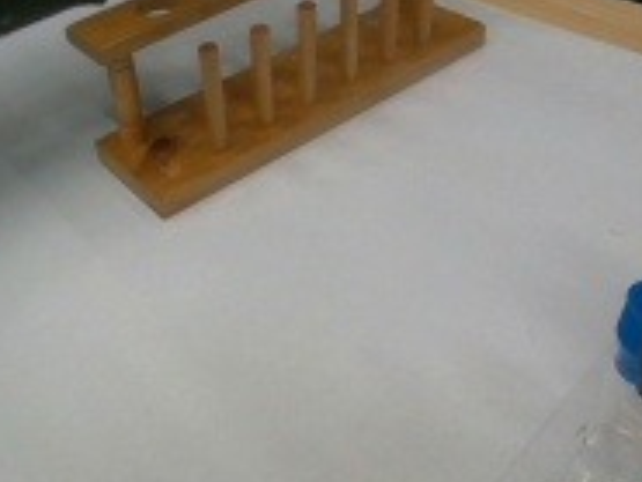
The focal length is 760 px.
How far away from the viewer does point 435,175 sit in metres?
0.390

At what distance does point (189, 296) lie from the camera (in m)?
0.331

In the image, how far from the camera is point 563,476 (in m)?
0.194

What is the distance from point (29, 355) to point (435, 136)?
23.5 centimetres

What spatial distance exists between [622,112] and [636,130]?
0.017 m

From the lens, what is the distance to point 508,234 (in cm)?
35.8

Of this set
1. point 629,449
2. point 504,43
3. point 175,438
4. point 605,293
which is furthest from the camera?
point 504,43

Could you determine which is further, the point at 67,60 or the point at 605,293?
the point at 67,60

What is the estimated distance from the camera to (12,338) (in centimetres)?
31.3

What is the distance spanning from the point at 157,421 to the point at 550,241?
18.8 cm

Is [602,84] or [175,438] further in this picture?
[602,84]

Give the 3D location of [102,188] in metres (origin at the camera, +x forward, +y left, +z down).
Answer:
(0.389, 0.116, -0.027)

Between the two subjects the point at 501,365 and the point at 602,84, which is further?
the point at 602,84

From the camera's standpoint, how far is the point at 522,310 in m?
0.325

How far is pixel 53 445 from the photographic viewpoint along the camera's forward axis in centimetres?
27.6

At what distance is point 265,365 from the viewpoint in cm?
30.4

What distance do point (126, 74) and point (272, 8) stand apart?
0.677 feet

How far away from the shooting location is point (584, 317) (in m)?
0.322

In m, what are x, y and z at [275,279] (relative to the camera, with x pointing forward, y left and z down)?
(0.339, 0.021, 0.017)

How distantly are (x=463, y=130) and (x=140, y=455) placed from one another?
0.801 ft

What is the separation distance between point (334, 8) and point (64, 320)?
12.35 inches

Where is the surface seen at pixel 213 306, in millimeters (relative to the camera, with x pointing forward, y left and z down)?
(327, 47, 28)

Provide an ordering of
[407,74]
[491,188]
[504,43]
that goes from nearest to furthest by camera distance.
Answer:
[491,188] → [407,74] → [504,43]
